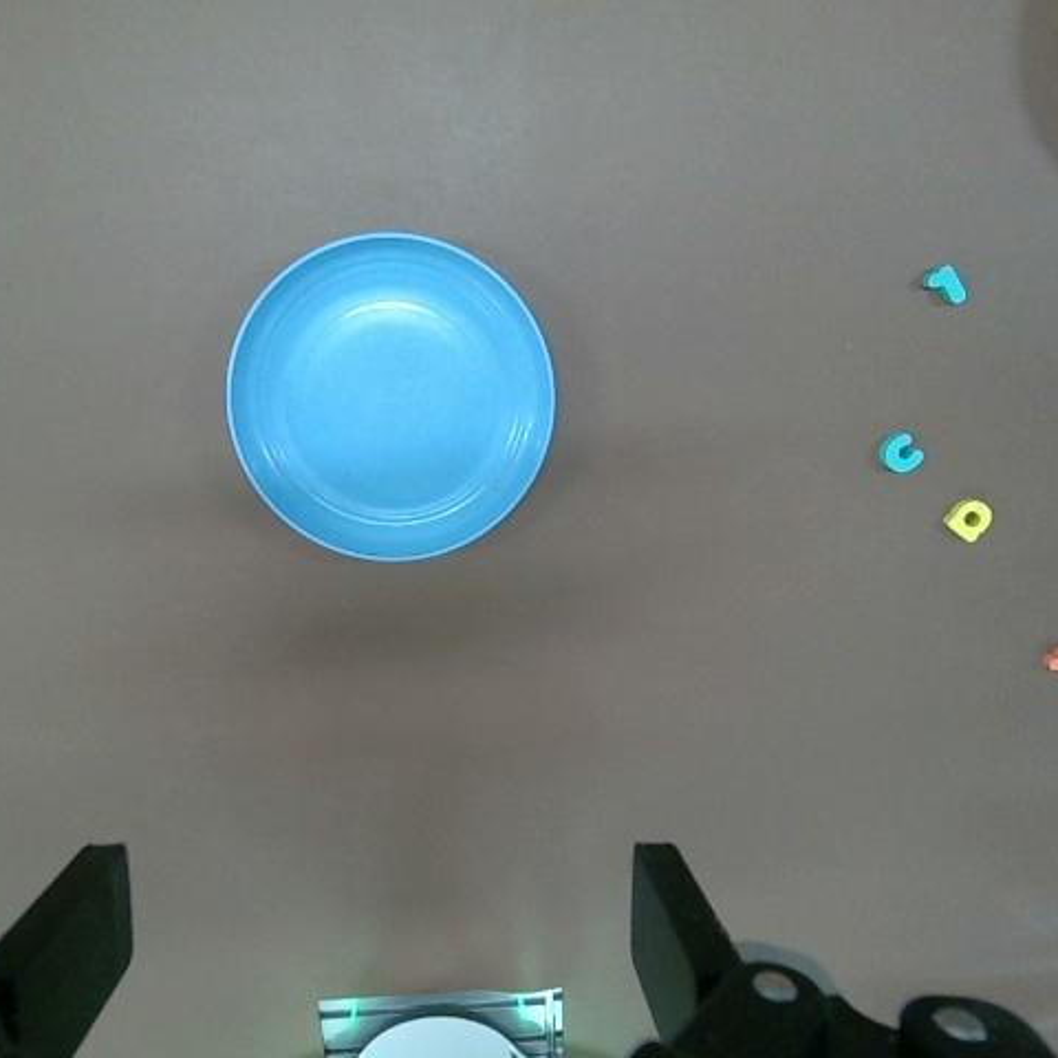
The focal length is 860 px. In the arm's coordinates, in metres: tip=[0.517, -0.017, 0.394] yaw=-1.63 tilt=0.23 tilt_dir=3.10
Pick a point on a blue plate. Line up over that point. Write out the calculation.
Blue plate: at (393, 397)
Spot straight below the gripper: (417, 439)
Error right in the picture ≈ -0.014 m
Error up in the picture ≈ 0.025 m
Picture right, in the arm's axes = (cos(yaw), sin(yaw)) = (cos(-1.63), sin(-1.63)) = (-0.059, -0.998)
Picture up, in the arm's axes = (-sin(yaw), cos(yaw)) = (0.998, -0.059)
Move = error right · picture right + error up · picture up = -0.014 · (-0.059, -0.998) + 0.025 · (0.998, -0.059) = (0.026, 0.012) m
New position = tip + move = (0.517, -0.017) + (0.026, 0.012) = (0.543, -0.005) m
Distance to move = √(0.026² + 0.012²) = 0.029 m
Already lined up (within 0.02 m)? 0.029 ≥ 0.02, so no
